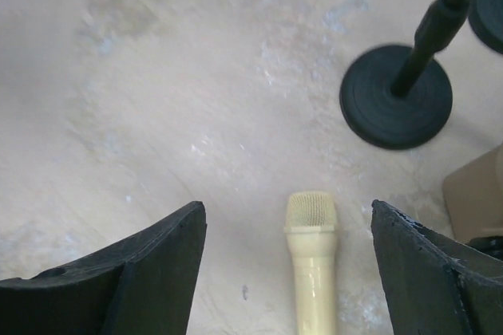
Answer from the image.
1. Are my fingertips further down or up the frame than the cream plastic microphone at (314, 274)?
up
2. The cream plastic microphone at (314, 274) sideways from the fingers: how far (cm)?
2.1 to the right
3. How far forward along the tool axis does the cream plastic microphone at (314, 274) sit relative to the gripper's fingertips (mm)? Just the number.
49
